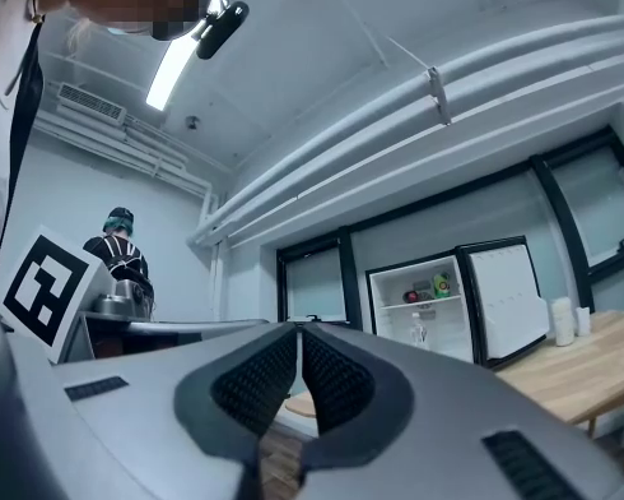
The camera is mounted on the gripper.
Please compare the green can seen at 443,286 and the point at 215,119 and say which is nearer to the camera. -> The green can seen at 443,286.
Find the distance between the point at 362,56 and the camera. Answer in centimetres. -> Roughly 135.5 centimetres.
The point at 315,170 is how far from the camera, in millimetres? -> Roughly 1310 millimetres.
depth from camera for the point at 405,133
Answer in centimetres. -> Roughly 99.4 centimetres.
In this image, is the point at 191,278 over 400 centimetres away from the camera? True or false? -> False.
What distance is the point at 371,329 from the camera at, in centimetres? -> Roughly 145.6 centimetres.
